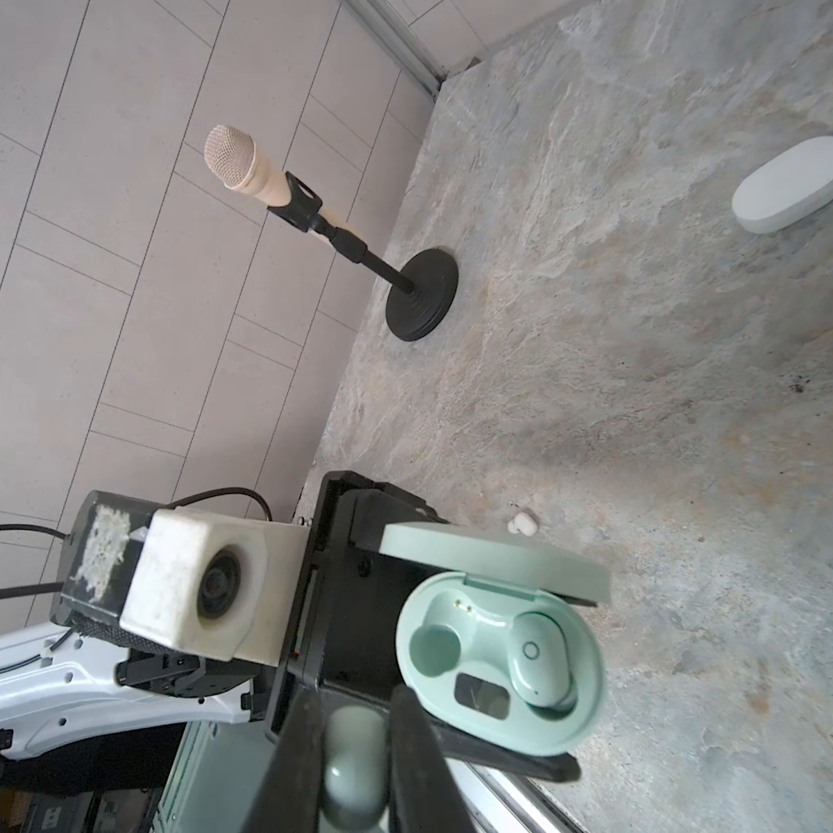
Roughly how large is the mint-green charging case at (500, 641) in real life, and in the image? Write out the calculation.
Real size ≈ 5.2 cm
Opposite edges: (397, 624), (603, 658)
Size in the image = √((603 − 397)² + (658 − 624)²) = 209 px
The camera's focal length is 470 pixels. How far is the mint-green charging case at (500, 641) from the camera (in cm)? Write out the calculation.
Distance from the camera = focal length × real size ÷ size in the image = 470 × 5.2 ÷ 209 = 11.7 cm
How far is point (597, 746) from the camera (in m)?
0.345
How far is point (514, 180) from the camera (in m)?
0.547
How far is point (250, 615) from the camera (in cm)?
14.4
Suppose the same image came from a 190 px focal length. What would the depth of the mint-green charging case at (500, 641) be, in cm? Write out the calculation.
Distance from the camera = focal length × real size ÷ size in the image = 190 × 5.2 ÷ 209 = 4.7 cm
